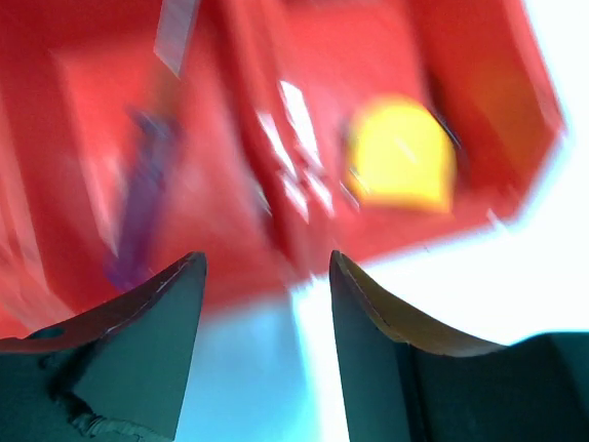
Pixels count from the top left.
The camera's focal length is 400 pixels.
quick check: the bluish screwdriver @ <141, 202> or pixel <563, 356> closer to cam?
Pixel <563, 356>
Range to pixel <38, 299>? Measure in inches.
6.3 in
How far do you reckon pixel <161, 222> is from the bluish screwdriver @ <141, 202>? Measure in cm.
1.7 cm
